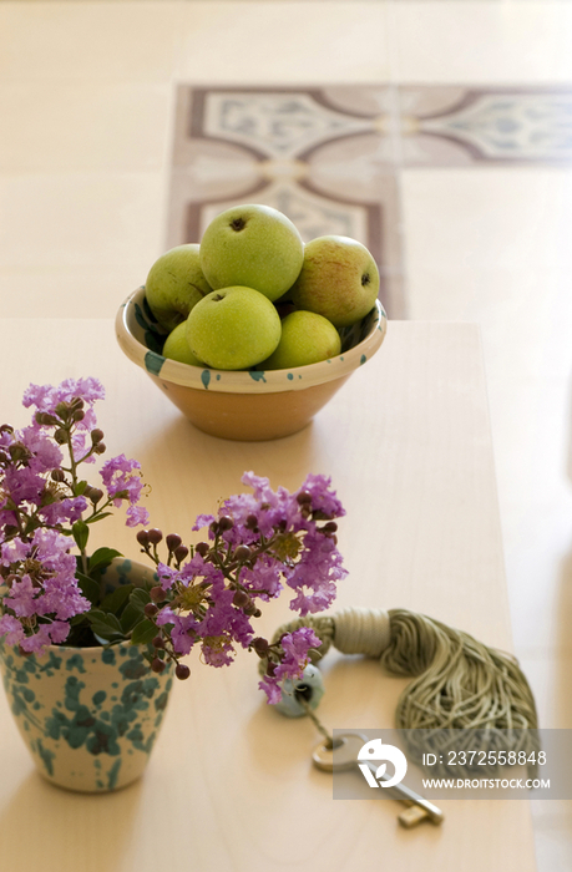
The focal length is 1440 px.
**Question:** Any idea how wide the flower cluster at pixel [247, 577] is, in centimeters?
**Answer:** ~8.0 centimeters.

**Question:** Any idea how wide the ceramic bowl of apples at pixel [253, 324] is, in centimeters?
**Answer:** ~17.2 centimeters.

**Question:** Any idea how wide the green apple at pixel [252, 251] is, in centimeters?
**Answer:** ~6.8 centimeters.

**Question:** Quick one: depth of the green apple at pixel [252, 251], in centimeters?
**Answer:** ~94.0 centimeters.

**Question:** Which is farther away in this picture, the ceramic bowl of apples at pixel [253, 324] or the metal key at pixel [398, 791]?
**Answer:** The ceramic bowl of apples.

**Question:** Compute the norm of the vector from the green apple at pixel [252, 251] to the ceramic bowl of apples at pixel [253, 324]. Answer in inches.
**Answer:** ~2.1 inches.

